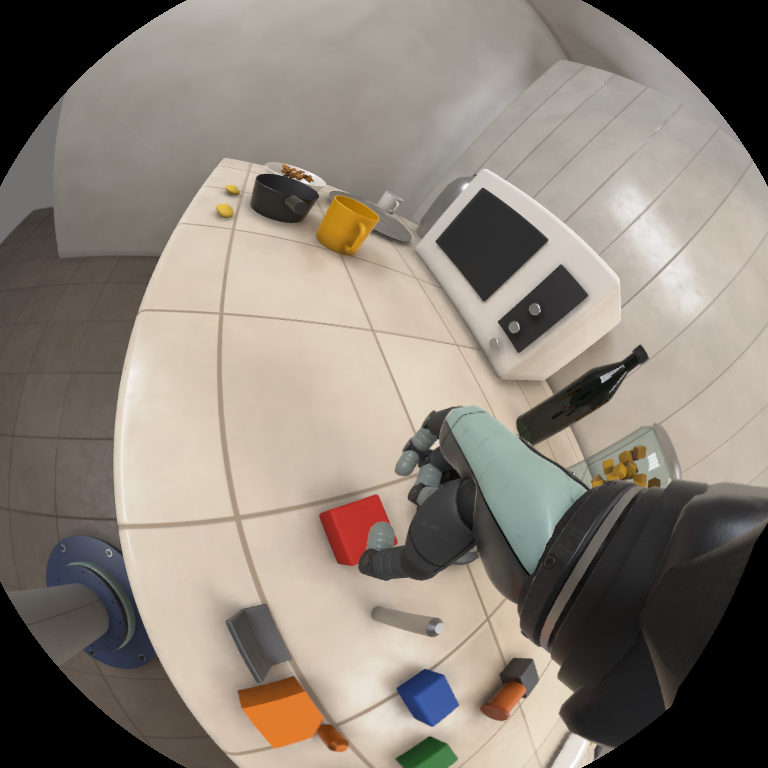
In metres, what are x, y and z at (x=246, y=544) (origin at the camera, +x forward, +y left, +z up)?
(0.155, 0.106, -0.124)

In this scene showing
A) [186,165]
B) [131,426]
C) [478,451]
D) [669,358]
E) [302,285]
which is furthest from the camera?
[186,165]

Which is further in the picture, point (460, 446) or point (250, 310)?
point (250, 310)

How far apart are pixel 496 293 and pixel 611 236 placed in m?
0.652

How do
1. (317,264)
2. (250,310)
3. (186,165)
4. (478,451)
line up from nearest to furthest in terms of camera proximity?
1. (478,451)
2. (250,310)
3. (317,264)
4. (186,165)

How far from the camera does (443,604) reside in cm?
20.3

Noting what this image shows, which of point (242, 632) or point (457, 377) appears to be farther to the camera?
point (457, 377)

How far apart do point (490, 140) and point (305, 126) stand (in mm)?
977

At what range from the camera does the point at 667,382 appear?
1.556 feet

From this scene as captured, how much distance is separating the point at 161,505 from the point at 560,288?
2.162 feet

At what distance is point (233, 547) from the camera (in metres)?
0.148

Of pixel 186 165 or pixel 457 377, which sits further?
pixel 186 165

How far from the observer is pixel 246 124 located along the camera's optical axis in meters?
0.679

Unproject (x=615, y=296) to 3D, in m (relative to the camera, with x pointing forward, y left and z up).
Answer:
(0.369, -0.483, 0.183)

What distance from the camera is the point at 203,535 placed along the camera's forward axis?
0.457 feet

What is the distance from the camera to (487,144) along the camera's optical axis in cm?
90.2

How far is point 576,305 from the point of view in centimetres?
39.3

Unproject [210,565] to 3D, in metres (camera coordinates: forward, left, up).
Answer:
(0.129, 0.129, -0.134)

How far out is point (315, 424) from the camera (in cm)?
25.3

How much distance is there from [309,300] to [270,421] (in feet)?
0.649

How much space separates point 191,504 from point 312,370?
0.189 metres

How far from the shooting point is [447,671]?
0.488ft

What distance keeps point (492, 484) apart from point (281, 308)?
1.041 ft
